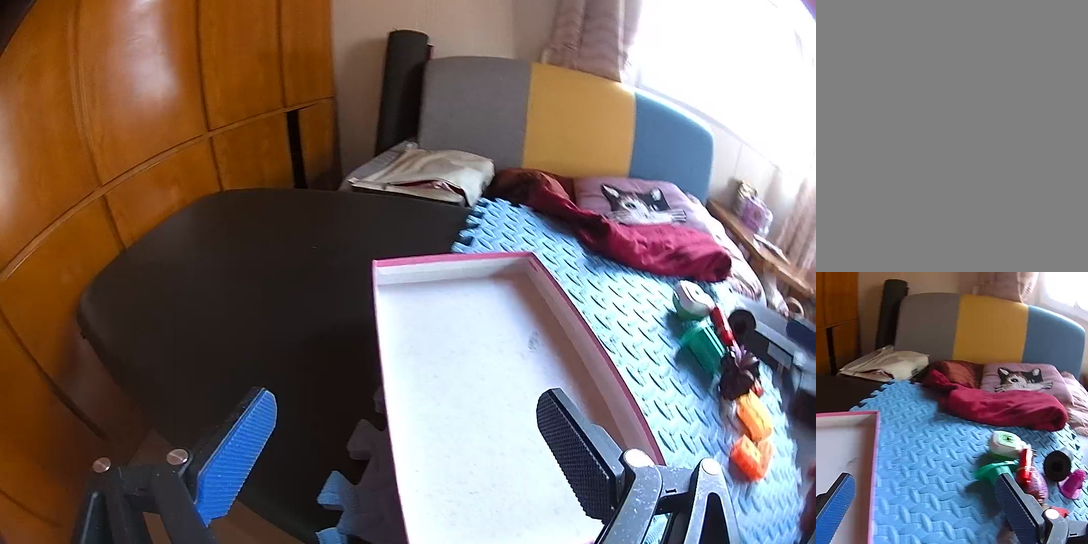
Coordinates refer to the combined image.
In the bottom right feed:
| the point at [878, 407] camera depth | 16in |
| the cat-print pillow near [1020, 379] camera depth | 30in |
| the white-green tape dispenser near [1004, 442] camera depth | 12in |
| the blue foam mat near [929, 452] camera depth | 13in |
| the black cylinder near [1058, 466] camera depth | 11in |
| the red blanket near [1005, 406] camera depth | 17in |
